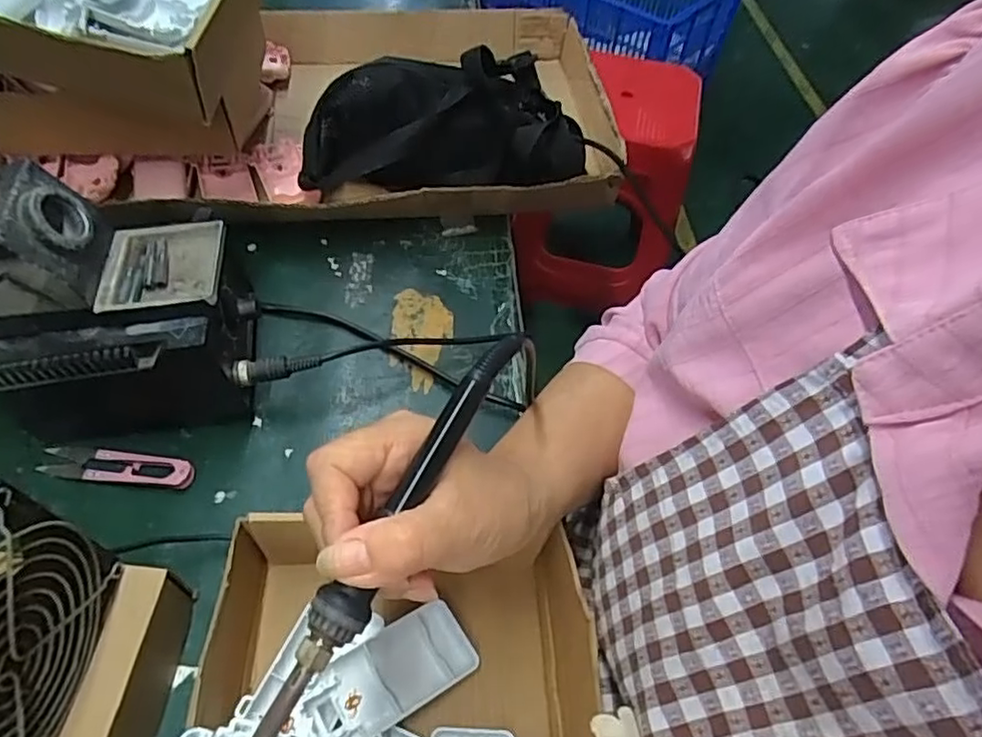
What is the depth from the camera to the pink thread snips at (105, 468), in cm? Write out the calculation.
Edge pixels: (38, 465), (193, 479)
Actual size parallel to the image plane: about 10.6 cm
Size in the image = sqrt((193 - 38)^2 + (479 - 465)^2) = 156 px
Focal length: about 630 px
Depth = focal length * actual size / size in the image = 630 * 10.6 / 156 = 42.8 cm
